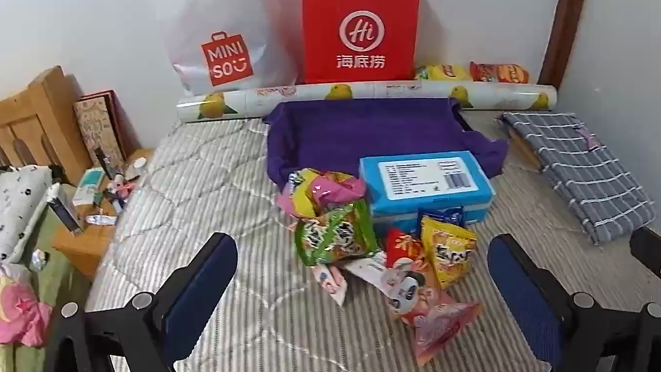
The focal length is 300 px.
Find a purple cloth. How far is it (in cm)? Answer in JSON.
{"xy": [322, 135], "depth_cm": 52.0}
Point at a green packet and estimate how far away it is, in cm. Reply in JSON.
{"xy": [342, 233], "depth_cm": 27.3}
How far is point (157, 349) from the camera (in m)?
0.04
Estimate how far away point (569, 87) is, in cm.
71.6
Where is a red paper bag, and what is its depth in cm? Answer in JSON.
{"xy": [358, 15], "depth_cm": 53.1}
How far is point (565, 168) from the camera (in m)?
0.42
